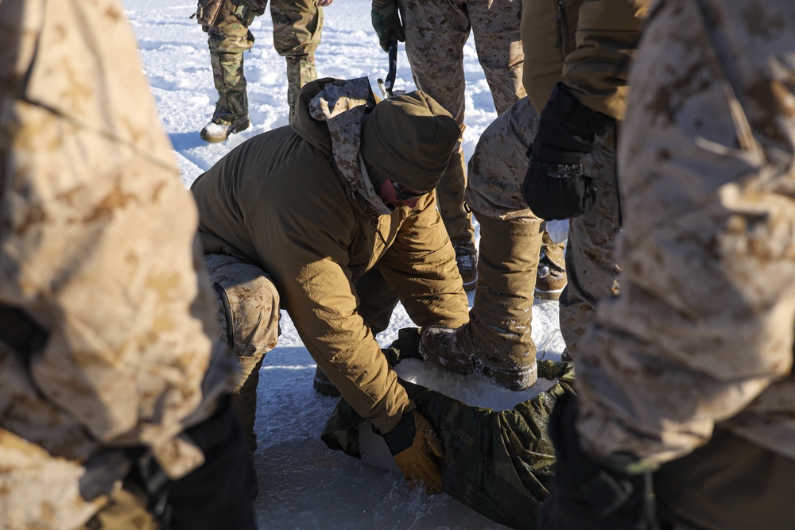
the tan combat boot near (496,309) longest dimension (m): 0.40
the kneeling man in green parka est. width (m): 0.58
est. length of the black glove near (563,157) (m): 0.28
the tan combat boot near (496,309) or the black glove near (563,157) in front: black glove
